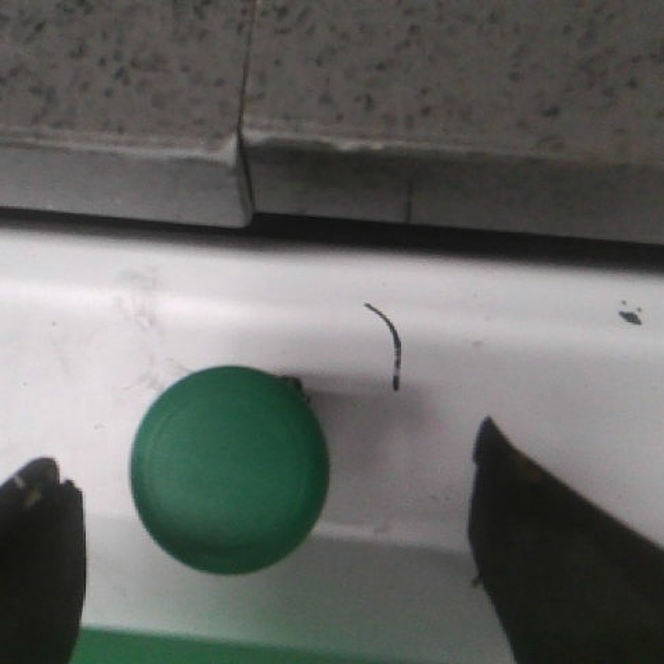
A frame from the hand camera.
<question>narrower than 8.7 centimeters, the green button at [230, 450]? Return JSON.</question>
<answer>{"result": true}</answer>
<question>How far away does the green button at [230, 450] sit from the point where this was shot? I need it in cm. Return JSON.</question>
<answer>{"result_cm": 13.1}</answer>
